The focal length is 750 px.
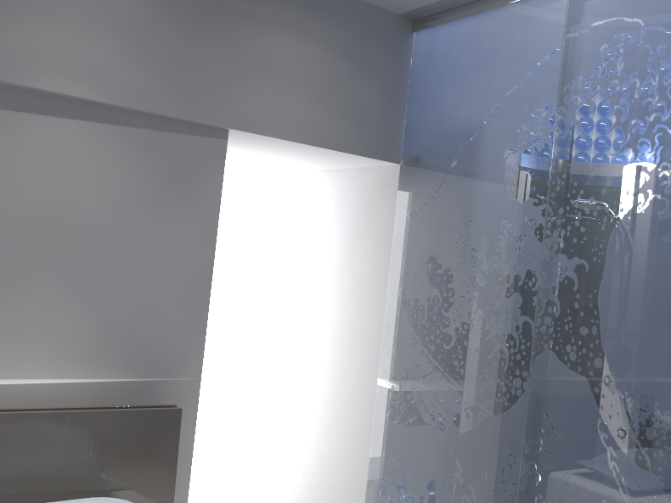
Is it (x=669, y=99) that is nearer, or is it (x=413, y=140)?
(x=669, y=99)

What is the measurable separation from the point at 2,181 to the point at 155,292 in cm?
73

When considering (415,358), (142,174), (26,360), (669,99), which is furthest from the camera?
(415,358)

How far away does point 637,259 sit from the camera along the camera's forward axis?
2571 mm

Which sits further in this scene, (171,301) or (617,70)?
(171,301)

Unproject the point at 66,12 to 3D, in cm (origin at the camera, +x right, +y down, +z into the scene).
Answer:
(-102, -91, 290)

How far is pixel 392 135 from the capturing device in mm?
3810

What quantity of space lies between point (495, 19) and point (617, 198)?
43.9 inches

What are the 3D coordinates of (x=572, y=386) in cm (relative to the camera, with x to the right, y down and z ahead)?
(88, 50, 275)

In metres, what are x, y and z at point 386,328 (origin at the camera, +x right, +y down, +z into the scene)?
(0.26, 0.39, 3.79)

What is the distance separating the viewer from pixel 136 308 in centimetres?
316

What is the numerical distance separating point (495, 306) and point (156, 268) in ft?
4.70

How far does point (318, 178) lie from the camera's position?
453 centimetres

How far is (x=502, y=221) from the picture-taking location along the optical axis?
125 inches

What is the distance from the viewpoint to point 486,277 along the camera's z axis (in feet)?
10.6

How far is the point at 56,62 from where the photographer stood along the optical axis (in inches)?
114

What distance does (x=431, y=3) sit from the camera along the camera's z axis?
359cm

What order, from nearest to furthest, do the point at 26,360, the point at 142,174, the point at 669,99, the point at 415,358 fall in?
the point at 669,99
the point at 26,360
the point at 142,174
the point at 415,358

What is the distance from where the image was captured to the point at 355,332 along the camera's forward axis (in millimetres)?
4053

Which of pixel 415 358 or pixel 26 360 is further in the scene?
pixel 415 358

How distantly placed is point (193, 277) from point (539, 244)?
4.82 feet

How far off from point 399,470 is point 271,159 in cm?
183

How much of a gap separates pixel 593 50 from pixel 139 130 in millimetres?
1827
